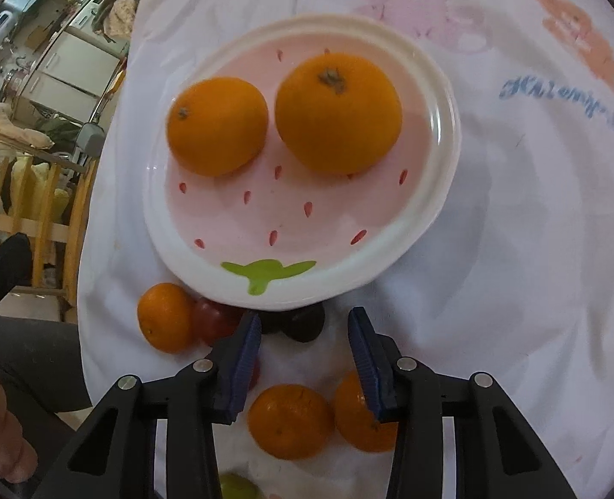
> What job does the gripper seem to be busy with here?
Picking up and moving fruit
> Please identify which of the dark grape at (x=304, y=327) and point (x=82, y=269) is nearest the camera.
dark grape at (x=304, y=327)
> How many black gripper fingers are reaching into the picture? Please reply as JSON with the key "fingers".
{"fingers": 2}
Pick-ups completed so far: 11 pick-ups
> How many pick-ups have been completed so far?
So far, 11 pick-ups have been completed.
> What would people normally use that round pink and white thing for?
Holding or serving food
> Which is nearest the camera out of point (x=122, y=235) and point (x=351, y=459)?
point (x=351, y=459)
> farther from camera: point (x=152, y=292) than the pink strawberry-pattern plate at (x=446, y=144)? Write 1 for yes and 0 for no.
1
